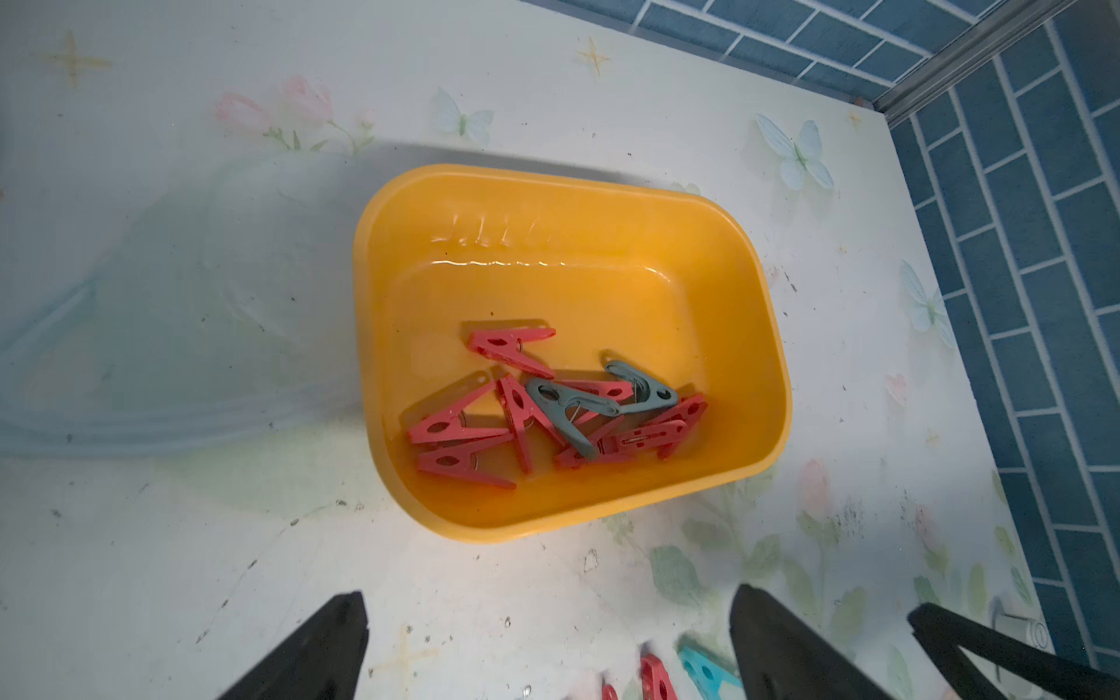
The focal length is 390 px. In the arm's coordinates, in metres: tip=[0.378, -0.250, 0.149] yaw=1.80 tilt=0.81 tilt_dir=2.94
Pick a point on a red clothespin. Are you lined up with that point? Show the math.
Red clothespin: at (496, 343)
Where the gripper would land if lowered vertically: (476, 549)
Error right in the image ≈ 0.019 m
Error up in the image ≈ 0.100 m
Image right, in the arm's axes = (cos(yaw), sin(yaw)) = (cos(1.80), sin(1.80)) = (-0.227, 0.974)
Image up, in the arm's axes = (-sin(yaw), cos(yaw)) = (-0.974, -0.227)
Move = error right × image right + error up × image up = 0.019 × (-0.227, 0.974) + 0.100 × (-0.974, -0.227) = (-0.102, -0.004) m
Target = tip + move = (0.378, -0.250) + (-0.102, -0.004) = (0.276, -0.254) m
Distance to move = √((-0.102)² + (-0.004)²) = 0.102 m
Lined up (within 0.02 m)? 0.102 ≥ 0.02, so no
